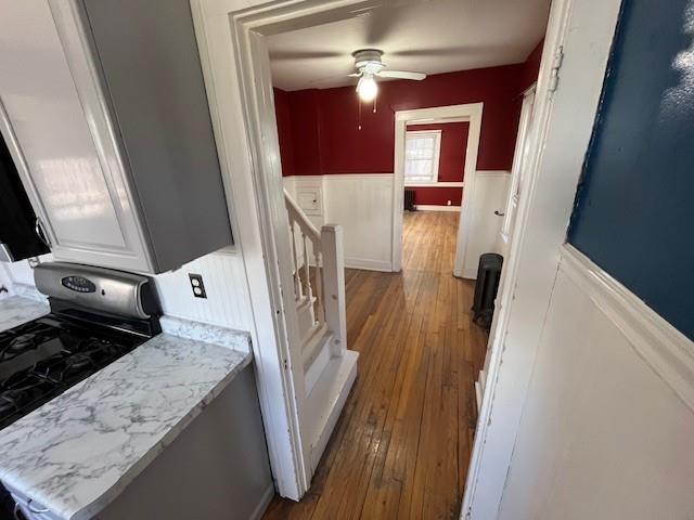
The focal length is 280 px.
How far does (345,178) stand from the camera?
152 inches

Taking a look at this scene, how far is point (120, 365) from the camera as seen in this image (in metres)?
1.02

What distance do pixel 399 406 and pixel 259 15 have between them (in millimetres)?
2081

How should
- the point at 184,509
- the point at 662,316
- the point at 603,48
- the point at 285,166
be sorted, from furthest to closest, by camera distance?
the point at 285,166
the point at 184,509
the point at 603,48
the point at 662,316

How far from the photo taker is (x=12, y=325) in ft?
4.36

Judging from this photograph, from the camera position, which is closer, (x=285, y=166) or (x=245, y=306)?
(x=245, y=306)

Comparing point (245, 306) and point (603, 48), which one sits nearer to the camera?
point (603, 48)

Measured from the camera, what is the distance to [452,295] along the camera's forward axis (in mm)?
3334

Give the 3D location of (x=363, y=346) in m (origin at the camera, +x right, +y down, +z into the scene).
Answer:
(0.15, 0.77, 2.52)

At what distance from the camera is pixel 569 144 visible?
2.14 feet

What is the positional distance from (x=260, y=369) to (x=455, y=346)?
6.21 ft

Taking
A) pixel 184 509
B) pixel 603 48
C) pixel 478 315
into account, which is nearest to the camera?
pixel 603 48

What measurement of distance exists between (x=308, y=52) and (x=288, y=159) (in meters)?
1.66

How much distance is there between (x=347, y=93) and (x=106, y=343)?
3.52m

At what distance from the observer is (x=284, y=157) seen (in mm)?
3775

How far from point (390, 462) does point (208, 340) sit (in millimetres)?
1199

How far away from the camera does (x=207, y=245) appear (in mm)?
875

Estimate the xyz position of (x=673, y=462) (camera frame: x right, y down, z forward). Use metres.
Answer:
(0.37, 0.23, 0.32)

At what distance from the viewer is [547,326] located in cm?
76

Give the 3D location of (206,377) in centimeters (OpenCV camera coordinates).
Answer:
(-49, 41, 97)

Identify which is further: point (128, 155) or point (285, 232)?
point (285, 232)

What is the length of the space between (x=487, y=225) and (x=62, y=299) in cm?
369

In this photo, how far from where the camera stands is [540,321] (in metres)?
0.79
